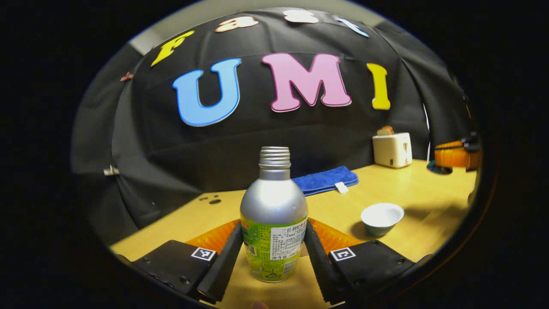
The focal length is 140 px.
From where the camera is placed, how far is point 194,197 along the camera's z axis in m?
0.559

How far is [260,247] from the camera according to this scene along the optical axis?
96 millimetres

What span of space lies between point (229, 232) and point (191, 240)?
0.128 ft

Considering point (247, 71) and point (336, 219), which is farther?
point (247, 71)

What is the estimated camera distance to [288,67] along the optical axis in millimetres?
421

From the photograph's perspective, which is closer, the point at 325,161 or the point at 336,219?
the point at 336,219

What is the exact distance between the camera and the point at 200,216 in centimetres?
36.4

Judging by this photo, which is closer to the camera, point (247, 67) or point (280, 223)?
point (280, 223)

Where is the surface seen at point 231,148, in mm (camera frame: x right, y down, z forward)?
(-163, -37, 504)

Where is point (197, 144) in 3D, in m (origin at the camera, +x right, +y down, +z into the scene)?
(-0.306, -0.054, 0.488)

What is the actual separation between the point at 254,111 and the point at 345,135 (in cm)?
39.4

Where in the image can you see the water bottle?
(273, 223)

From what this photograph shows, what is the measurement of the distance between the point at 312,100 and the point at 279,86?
13.7cm

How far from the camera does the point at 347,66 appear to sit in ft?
1.414

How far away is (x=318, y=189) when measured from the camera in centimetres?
43.4

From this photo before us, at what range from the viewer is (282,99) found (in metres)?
0.455

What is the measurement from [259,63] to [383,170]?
2.376 feet

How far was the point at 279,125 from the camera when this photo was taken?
19.36 inches
